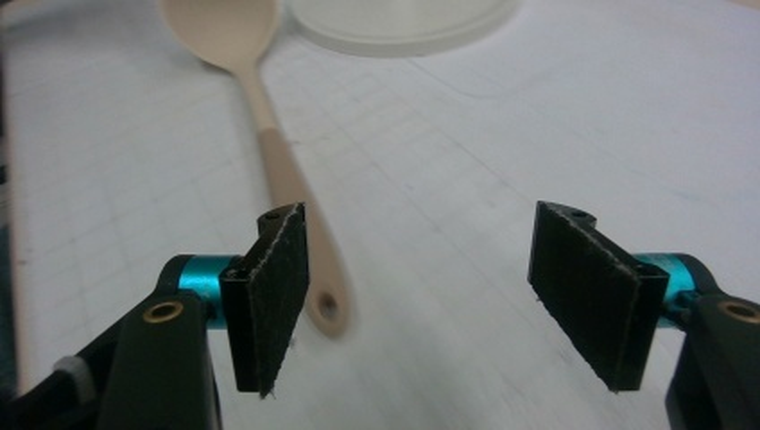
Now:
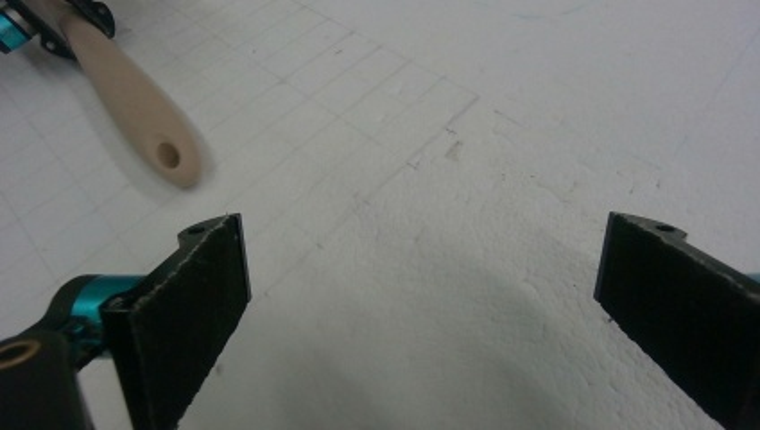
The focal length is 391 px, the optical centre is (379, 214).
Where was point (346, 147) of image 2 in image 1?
[493, 320]
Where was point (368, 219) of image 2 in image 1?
[515, 412]
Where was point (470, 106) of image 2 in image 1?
hidden
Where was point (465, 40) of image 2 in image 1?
[613, 210]
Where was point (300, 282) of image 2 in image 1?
out of view
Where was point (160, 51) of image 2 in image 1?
[318, 170]
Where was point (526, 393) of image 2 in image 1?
out of view
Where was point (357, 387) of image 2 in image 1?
out of view
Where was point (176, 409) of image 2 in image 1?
on the gripper
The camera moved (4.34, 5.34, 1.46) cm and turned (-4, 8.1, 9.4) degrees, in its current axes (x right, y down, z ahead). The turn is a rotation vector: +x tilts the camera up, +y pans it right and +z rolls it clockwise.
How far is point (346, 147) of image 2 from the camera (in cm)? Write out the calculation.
Match in image 1: (493, 320)
Lens distortion: small
Without the rotation = (493, 320) rotated by (4, -8.1, -9.4) degrees = (447, 274)
Disparity in y = 274 - 147 = 127 px
Pixels from centre = 274 - 214 = 60 px
Depth = (focal length * move down - pixels from centre * move ahead) / disparity = (391 * 5.34 - 60 * 1.46) / 127 = (2087.94 - 87.6) / 127 = 2000.34 / 127 = 15.8 cm
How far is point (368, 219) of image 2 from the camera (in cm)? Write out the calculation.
Match in image 1: (515, 412)
Lens distortion: small
Without the rotation = (515, 412) rotated by (4, -8.1, -9.4) degrees = (479, 353)
Disparity in y = 353 - 219 = 134 px
Pixels from centre = 353 - 214 = 139 px
Depth = (focal length * move down - pixels from centre * move ahead) / disparity = (391 * 5.34 - 139 * 1.46) / 134 = (2087.94 - 202.94) / 134 = 1885 / 134 = 14.1 cm
